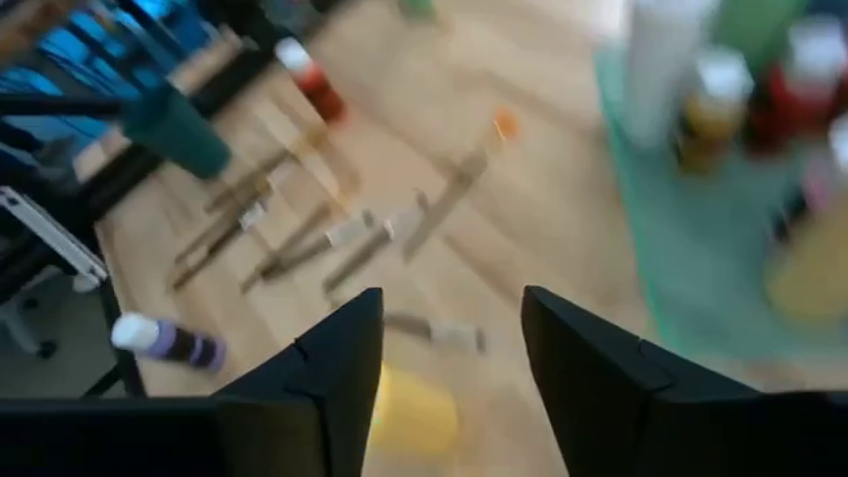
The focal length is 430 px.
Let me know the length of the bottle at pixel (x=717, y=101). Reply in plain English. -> Probably 9.0 cm.
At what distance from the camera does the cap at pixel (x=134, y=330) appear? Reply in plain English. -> About 34.3 cm from the camera.
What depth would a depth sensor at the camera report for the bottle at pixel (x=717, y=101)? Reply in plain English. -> About 27.4 cm.
